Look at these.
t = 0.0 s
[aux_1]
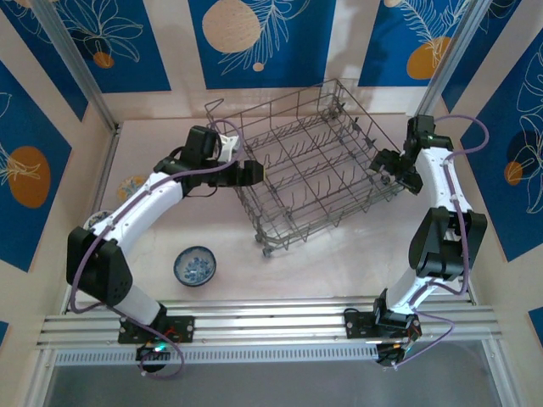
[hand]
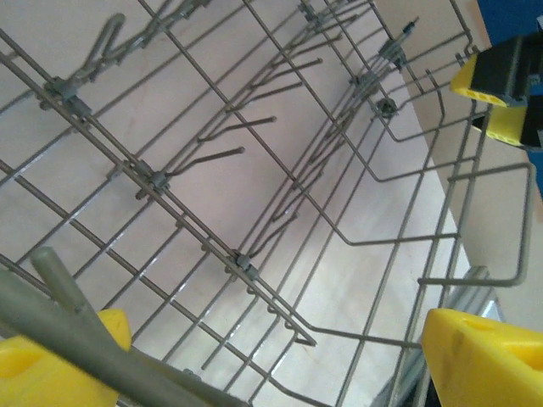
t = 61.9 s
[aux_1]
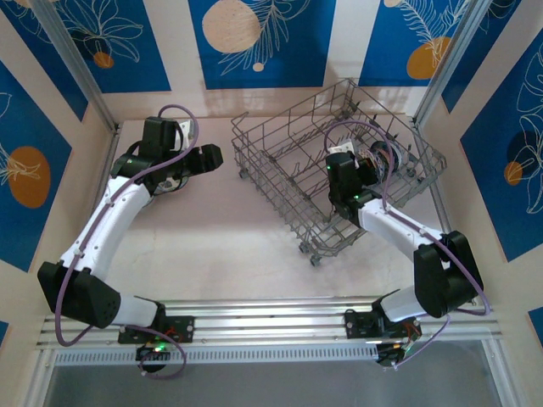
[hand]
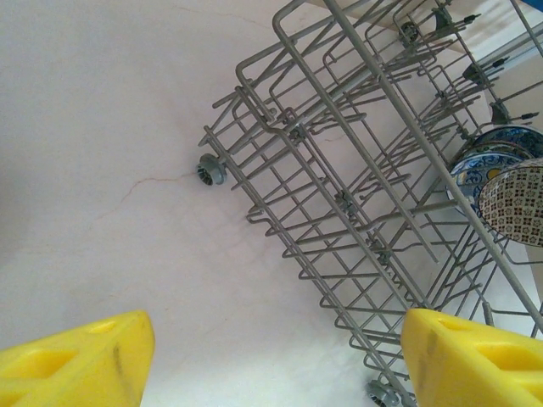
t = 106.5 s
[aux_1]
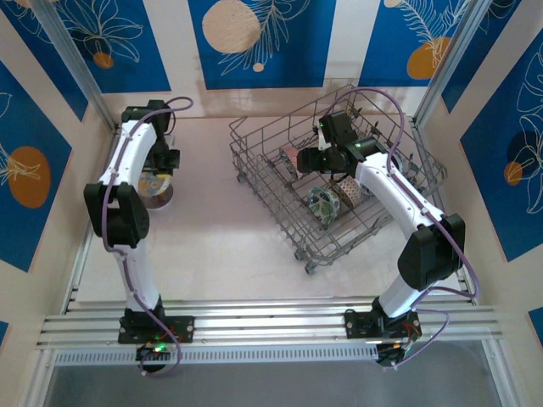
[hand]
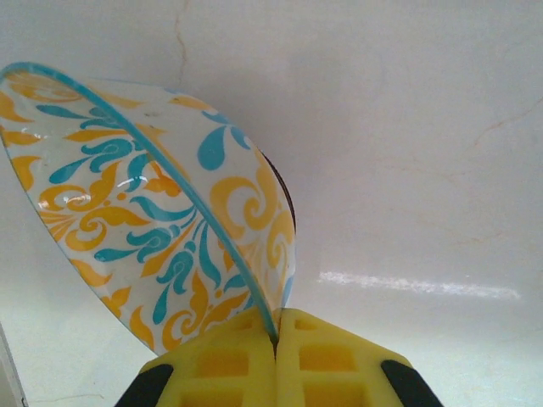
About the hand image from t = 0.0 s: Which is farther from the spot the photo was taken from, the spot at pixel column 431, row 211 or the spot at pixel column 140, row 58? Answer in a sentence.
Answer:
The spot at pixel column 431, row 211 is deeper.
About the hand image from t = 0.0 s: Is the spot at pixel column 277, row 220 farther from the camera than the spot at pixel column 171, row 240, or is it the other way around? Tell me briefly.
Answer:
Looks like the spot at pixel column 277, row 220.
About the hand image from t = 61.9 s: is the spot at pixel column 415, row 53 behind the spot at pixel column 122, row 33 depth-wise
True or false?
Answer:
true
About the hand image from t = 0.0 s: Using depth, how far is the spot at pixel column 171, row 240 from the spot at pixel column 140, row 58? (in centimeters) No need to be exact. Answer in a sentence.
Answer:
It's about 17 centimetres.
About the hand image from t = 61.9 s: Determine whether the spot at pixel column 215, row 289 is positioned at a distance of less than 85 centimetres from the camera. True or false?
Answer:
true
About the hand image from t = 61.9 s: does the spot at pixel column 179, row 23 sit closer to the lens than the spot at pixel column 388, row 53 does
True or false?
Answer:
true
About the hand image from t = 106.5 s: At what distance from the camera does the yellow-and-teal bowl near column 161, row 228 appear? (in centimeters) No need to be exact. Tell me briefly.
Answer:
15 centimetres from the camera.
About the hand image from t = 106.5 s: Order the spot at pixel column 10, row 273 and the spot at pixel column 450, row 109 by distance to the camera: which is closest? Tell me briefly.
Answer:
The spot at pixel column 450, row 109.
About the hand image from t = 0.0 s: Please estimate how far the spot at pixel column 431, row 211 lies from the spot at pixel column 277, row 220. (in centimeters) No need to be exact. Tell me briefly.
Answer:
About 34 centimetres.
